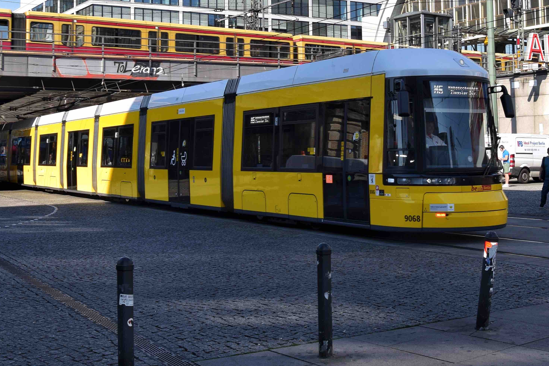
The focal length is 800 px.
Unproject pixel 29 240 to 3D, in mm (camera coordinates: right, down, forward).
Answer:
(-4363, 1003, 14618)

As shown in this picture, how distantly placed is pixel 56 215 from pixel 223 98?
5.29 meters

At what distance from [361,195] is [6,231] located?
23.7ft

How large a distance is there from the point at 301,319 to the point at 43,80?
28999 mm

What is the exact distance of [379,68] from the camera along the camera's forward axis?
1376 centimetres

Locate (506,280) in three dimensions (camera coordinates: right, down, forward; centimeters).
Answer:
(284, 119, 978)

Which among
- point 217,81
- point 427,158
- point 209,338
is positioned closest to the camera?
point 209,338

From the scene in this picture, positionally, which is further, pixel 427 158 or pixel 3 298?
pixel 427 158

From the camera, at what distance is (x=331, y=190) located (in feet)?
48.3

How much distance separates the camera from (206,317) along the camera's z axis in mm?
7956

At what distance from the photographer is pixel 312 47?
1533 inches

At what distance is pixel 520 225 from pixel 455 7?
60.4m

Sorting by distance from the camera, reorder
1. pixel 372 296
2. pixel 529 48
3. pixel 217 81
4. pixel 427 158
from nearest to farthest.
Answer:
1. pixel 372 296
2. pixel 427 158
3. pixel 217 81
4. pixel 529 48

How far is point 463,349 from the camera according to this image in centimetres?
655

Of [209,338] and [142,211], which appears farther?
[142,211]

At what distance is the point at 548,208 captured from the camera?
21.8 meters

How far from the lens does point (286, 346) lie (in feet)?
22.5

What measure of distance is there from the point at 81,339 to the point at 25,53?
26.9 m

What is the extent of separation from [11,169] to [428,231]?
2718cm

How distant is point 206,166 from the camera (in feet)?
63.2

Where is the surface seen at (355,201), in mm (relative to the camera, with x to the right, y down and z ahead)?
(1434, 328, 14158)

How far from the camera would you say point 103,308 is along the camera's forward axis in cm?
842

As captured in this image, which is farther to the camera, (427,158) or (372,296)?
(427,158)
